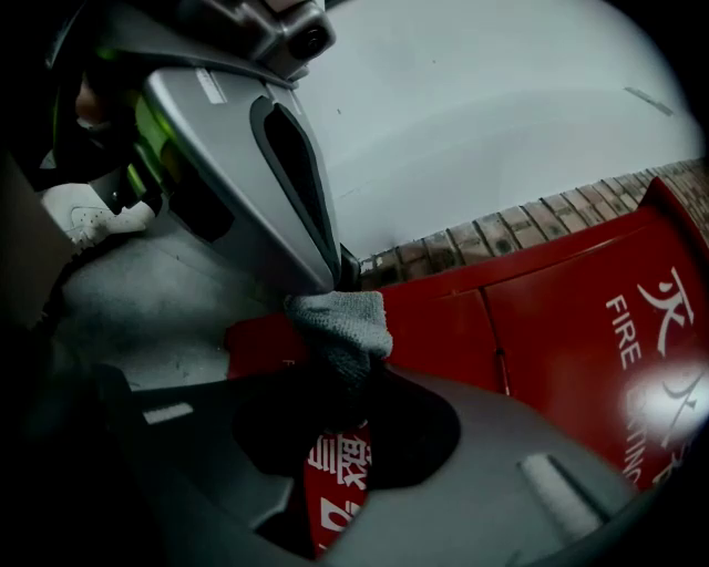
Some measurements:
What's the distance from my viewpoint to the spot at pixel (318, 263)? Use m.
Maybe 0.070 m.

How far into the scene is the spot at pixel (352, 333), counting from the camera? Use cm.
The spot at pixel (352, 333) sits about 9.6 cm away.

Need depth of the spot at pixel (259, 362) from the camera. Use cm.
Somewhere near 16.7 cm.

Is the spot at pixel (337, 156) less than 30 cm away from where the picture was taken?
yep

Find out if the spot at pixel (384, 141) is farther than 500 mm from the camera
nope

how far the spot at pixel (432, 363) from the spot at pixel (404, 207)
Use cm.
It comes to 28.6 cm.

